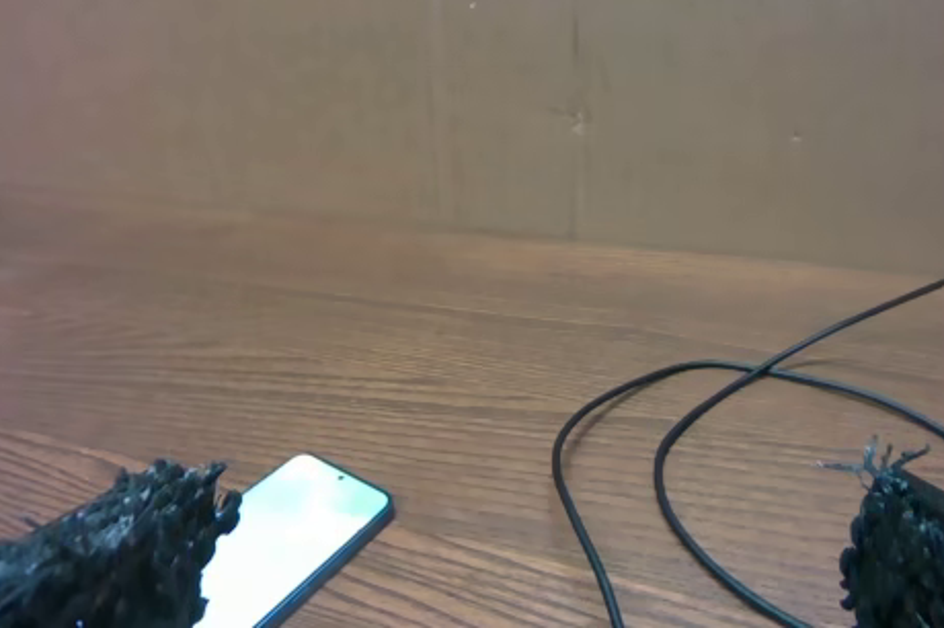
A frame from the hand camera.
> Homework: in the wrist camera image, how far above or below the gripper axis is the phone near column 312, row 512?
18.8 cm down in the wrist view.
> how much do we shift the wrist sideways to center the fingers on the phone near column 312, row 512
About 11.8 cm left, I think.
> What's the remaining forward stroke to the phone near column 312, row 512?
Around 18.0 cm forward.
